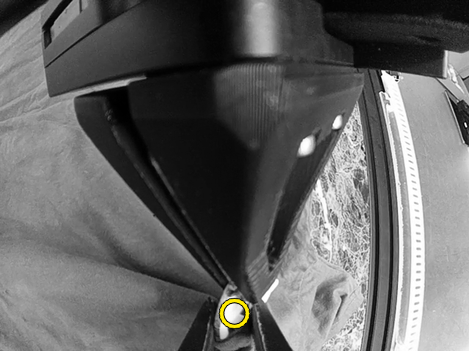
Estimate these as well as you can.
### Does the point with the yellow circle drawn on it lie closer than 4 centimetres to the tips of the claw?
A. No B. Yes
B

